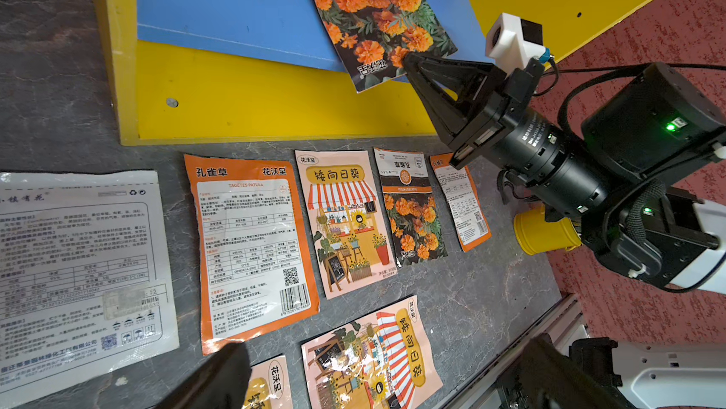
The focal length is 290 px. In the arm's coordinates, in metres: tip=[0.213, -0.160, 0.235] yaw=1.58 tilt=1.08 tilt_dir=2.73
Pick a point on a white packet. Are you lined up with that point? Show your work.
White packet: at (72, 273)
Spot straight below the gripper: (229, 350)
Gap right in the picture ≈ -0.118 m
Gap up in the picture ≈ 0.048 m
Picture right, in the arm's axes = (cos(yaw), sin(yaw)) = (cos(1.58), sin(1.58)) = (-0.009, 1.000)
Picture up, in the arm's axes = (-sin(yaw), cos(yaw)) = (-1.000, -0.009)
Move = gap right × picture right + gap up × picture up = -0.118 × (-0.009, 1.000) + 0.048 × (-1.000, -0.009) = (-0.047, -0.118) m
Target = tip + move = (0.213, -0.160) + (-0.047, -0.118) = (0.166, -0.278) m
Length of the move = √((-0.047)² + (-0.118)²) = 0.127 m
Lined up (within 0.02 m)? 0.127 ≥ 0.02, so no
